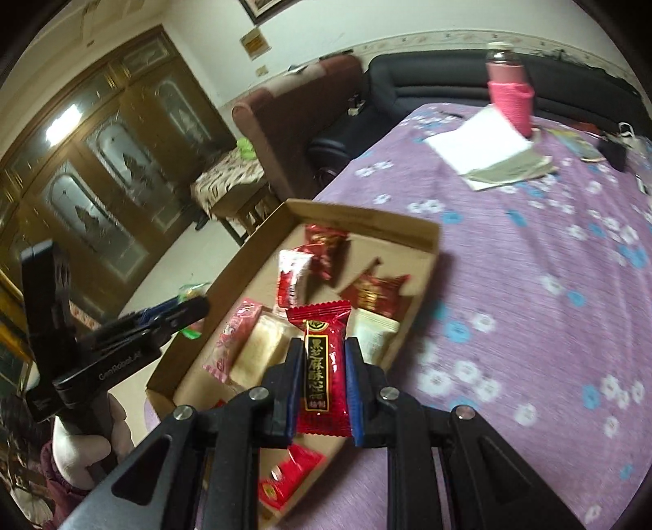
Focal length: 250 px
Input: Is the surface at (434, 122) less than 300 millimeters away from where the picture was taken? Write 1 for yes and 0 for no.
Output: 0
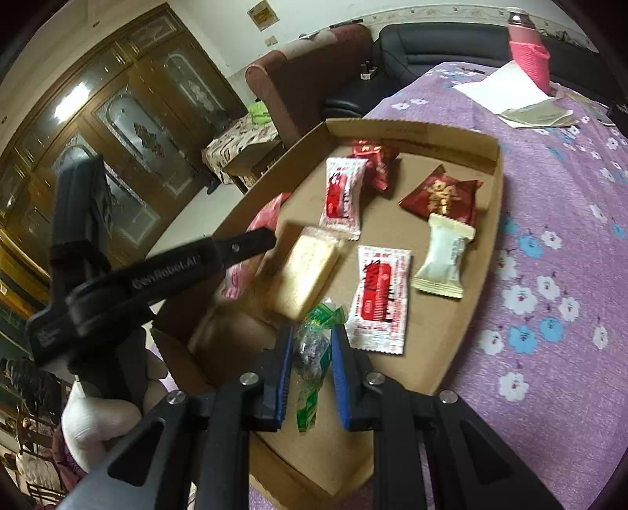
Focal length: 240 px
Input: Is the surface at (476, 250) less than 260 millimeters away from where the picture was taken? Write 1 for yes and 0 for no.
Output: 1
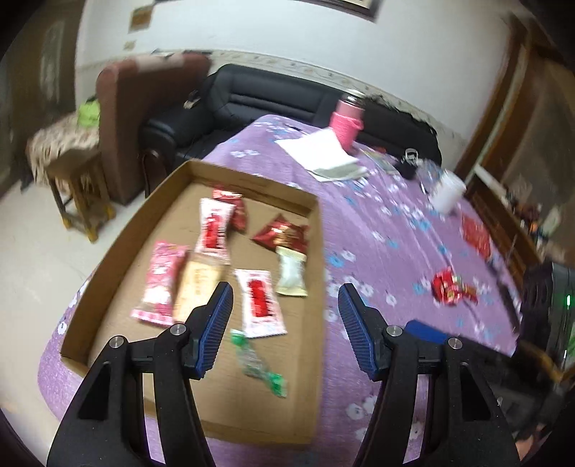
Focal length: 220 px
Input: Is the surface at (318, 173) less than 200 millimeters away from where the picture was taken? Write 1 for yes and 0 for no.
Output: 0
